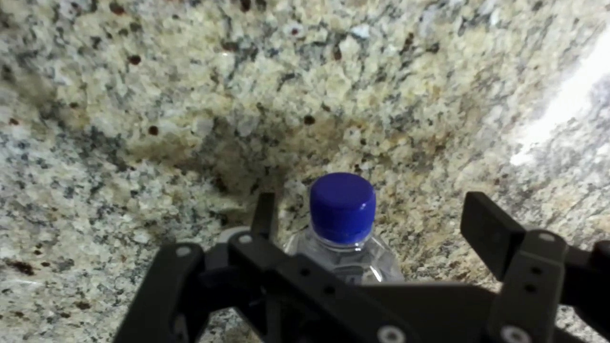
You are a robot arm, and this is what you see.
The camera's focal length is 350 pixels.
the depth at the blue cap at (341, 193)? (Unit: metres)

Estimated at 0.153 metres.

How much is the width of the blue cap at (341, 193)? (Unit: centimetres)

Probably around 2.9 centimetres.

